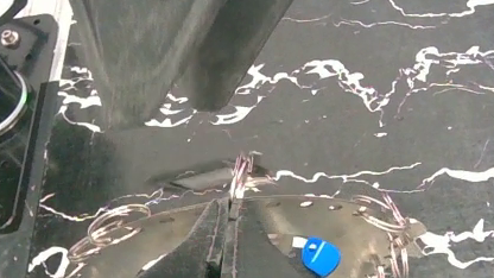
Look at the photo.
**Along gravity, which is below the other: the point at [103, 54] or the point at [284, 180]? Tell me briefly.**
Of the point at [103, 54] and the point at [284, 180], the point at [284, 180] is lower.

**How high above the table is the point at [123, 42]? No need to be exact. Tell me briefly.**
Relative to the table, the height of the point at [123, 42] is 21 cm.

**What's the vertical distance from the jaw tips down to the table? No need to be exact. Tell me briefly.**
To bring its tips level with the table, the hand must descend 16 cm.

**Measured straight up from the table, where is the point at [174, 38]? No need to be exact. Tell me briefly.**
Measured up from the table, the point at [174, 38] is at 21 cm.

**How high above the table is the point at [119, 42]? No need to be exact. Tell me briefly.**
Relative to the table, the height of the point at [119, 42] is 21 cm.

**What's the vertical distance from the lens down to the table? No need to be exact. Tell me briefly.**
The camera is 29 cm above the table.

